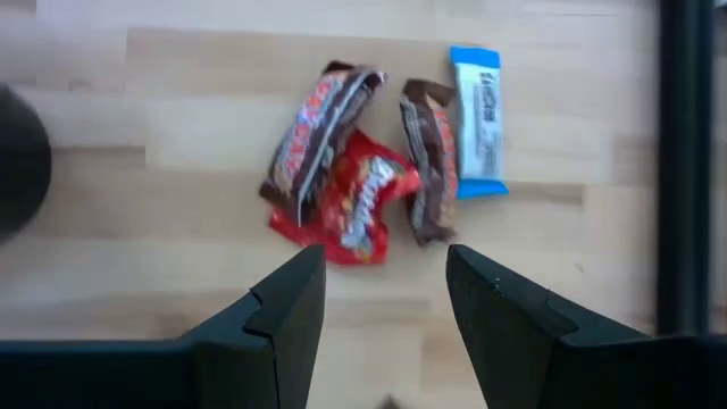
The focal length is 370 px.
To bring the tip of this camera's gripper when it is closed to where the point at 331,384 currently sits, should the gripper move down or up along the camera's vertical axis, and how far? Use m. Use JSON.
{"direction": "down", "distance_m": 0.095}

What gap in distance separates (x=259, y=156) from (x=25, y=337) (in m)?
0.18

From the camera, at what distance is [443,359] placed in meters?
0.23

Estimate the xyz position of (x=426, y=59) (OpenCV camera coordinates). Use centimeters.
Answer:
(4.1, -9.0, 23.2)

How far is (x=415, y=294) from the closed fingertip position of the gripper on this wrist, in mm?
130

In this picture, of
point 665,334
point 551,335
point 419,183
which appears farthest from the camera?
point 665,334

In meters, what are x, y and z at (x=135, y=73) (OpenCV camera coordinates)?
(-0.139, -0.079, 0.225)

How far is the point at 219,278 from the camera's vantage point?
0.741 feet

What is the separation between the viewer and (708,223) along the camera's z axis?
223 mm

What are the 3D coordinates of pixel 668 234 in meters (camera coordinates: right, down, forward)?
(0.193, 0.021, 0.230)

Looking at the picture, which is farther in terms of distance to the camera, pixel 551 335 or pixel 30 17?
pixel 30 17

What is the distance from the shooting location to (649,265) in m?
0.24

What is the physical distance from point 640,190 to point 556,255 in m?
0.07

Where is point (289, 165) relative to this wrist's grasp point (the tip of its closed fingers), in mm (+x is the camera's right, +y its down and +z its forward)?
(-51, -39, 98)

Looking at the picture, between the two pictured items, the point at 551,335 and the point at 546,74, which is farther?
the point at 546,74

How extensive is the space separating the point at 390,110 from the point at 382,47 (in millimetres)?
40

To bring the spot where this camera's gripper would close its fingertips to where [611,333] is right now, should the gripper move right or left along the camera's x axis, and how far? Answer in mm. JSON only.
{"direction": "right", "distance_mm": 29}

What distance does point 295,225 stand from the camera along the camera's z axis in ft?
0.71

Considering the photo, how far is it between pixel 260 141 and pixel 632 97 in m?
0.24

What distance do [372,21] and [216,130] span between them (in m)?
0.12

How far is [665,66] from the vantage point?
23.4 cm

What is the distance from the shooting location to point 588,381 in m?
0.05

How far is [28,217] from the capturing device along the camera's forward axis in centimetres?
21.8

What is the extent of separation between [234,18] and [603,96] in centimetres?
24.0

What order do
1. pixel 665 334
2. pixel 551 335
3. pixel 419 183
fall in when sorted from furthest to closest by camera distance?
pixel 665 334 → pixel 419 183 → pixel 551 335

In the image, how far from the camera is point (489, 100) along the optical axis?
0.22 meters
